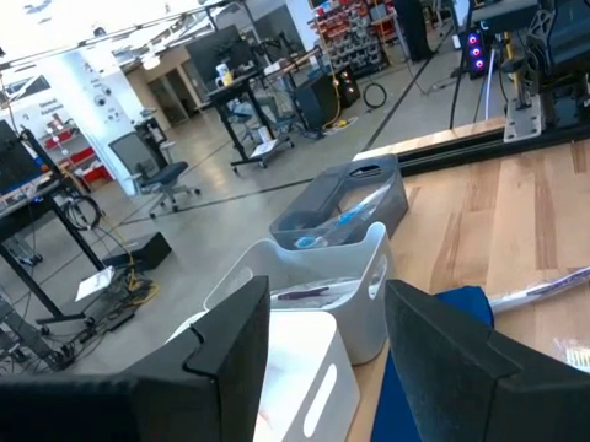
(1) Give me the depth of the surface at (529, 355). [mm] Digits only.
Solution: 65
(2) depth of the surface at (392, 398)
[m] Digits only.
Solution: 0.33
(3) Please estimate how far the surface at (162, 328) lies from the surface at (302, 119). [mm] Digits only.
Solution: 2931
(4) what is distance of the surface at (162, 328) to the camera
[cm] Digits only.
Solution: 243
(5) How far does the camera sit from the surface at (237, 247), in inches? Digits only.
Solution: 117
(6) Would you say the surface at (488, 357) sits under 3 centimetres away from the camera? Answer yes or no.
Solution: no
